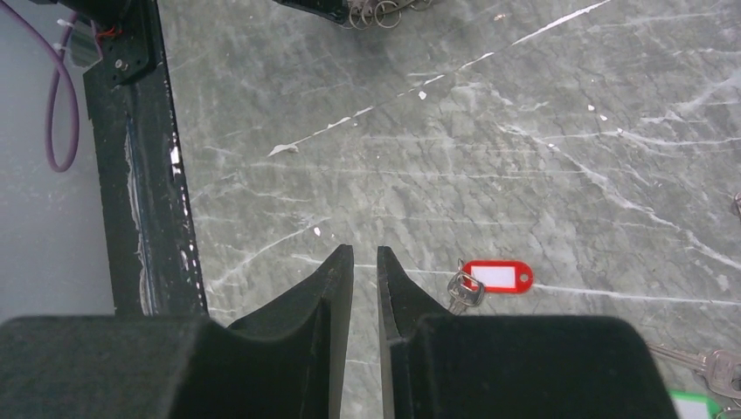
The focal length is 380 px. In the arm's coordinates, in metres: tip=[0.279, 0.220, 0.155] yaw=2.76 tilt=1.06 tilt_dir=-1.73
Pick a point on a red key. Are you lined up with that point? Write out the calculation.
Red key: pixel (497, 276)
Spot straight below the gripper: (441, 259)
Offset right in the picture ~ 0.040 m
Offset up in the picture ~ -0.012 m
Picture right, in the arm's axes = (cos(yaw), sin(yaw)) = (cos(2.76), sin(2.76)) = (-0.928, 0.372)
Picture up, in the arm's axes = (-sin(yaw), cos(yaw)) = (-0.372, -0.928)
Move = offset right * picture right + offset up * picture up = 0.040 * (-0.928, 0.372) + (-0.012) * (-0.372, -0.928) = (-0.033, 0.026) m
Goal = tip + move = (0.279, 0.220) + (-0.033, 0.026) = (0.246, 0.246) m
Distance to move = sqrt((-0.033)**2 + 0.026**2) = 0.042 m
Lined up (within 0.02 m)? 0.042 >= 0.02, so no
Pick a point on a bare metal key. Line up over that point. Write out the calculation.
Bare metal key: pixel (709, 360)
Spot straight below the gripper: (441, 259)
Offset right in the picture ~ 0.158 m
Offset up in the picture ~ -0.060 m
Picture right, in the arm's axes = (cos(yaw), sin(yaw)) = (cos(2.76), sin(2.76)) = (-0.928, 0.372)
Picture up, in the arm's axes = (-sin(yaw), cos(yaw)) = (-0.372, -0.928)
Move = offset right * picture right + offset up * picture up = 0.158 * (-0.928, 0.372) + (-0.060) * (-0.372, -0.928) = (-0.124, 0.114) m
Goal = tip + move = (0.279, 0.220) + (-0.124, 0.114) = (0.155, 0.334) m
Distance to move = sqrt((-0.124)**2 + 0.114**2) = 0.168 m
Lined up before the move (within 0.02 m)? 0.168 >= 0.02, so no
